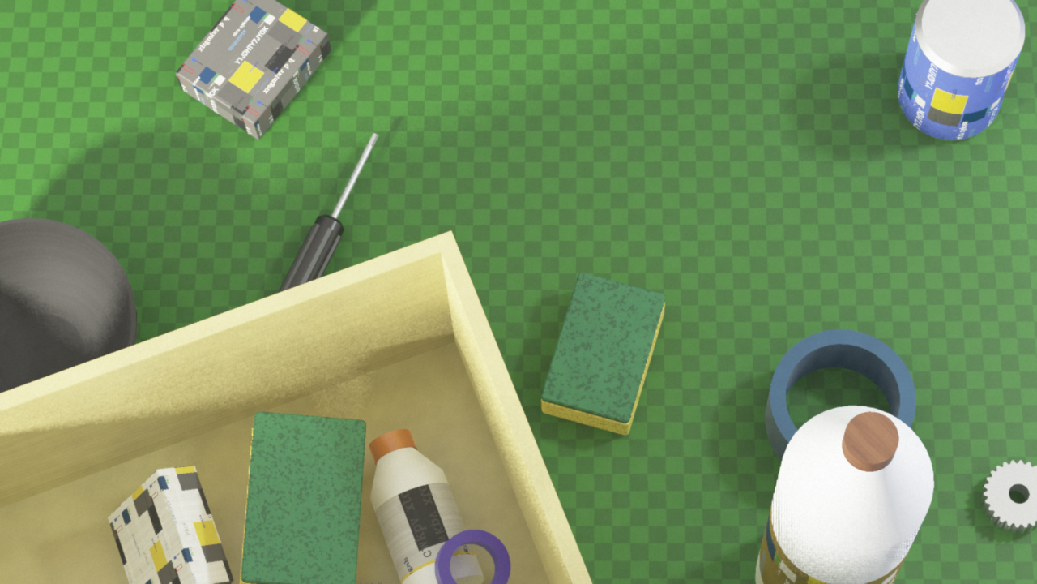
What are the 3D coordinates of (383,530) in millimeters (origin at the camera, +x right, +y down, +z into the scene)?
(-89, 158, 1595)

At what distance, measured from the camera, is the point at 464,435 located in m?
1.651

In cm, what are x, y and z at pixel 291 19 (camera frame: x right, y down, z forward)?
(-16.4, -19.6, 173.9)

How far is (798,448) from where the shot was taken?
54.67 inches

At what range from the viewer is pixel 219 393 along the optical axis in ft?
5.252

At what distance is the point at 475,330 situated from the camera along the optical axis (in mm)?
1500

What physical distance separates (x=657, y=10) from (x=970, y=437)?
0.388 metres

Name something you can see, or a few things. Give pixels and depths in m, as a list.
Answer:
- bottle (417, 512): 1.579 m

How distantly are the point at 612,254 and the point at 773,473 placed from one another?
0.193 m

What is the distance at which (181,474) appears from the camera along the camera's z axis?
1.580 m

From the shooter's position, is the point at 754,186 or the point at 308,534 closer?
the point at 308,534

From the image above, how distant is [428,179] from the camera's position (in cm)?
172.3

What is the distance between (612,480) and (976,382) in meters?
0.260

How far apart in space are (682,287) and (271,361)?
11.80 inches

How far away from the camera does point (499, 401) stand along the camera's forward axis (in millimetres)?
1492

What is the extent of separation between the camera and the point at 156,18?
177.6cm

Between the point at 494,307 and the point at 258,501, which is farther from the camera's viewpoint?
the point at 494,307

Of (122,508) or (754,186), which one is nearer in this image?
(122,508)
